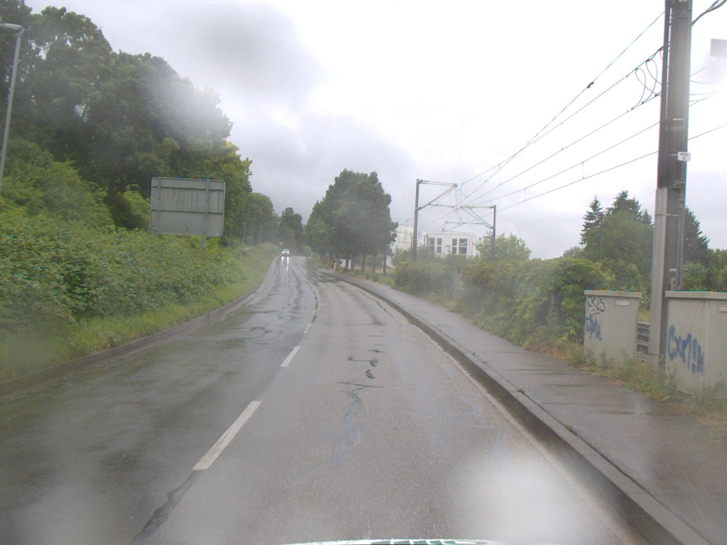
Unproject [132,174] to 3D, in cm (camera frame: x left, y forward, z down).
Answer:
(1383, 4446, -560)

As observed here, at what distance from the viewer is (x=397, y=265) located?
147 feet

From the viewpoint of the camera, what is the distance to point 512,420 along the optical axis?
25.1ft

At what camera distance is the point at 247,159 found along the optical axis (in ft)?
261

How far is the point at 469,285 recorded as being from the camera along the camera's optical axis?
22.7m

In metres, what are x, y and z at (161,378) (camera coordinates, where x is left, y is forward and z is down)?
(2.87, 10.54, 1.44)

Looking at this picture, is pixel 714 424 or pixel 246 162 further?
pixel 246 162

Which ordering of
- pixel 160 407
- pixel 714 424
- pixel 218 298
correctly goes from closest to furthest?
pixel 714 424 < pixel 160 407 < pixel 218 298

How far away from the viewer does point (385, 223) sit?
75.0 meters

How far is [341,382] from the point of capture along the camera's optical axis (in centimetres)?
1013

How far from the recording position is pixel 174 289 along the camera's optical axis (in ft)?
70.9

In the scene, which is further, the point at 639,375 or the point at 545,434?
the point at 639,375

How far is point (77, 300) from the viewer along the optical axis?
45.1 ft

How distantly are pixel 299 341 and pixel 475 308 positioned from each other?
7.62m

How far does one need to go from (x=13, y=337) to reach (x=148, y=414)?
410cm

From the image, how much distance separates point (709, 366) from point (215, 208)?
28030 millimetres

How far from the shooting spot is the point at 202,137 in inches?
2814

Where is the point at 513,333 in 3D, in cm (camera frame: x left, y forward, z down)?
(-303, 1468, 116)

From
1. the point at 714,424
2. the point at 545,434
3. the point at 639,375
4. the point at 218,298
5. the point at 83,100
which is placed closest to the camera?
the point at 714,424

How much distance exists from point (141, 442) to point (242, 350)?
736 centimetres

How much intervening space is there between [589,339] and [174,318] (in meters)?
10.1

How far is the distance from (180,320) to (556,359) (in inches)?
388

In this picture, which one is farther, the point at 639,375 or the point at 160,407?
the point at 639,375
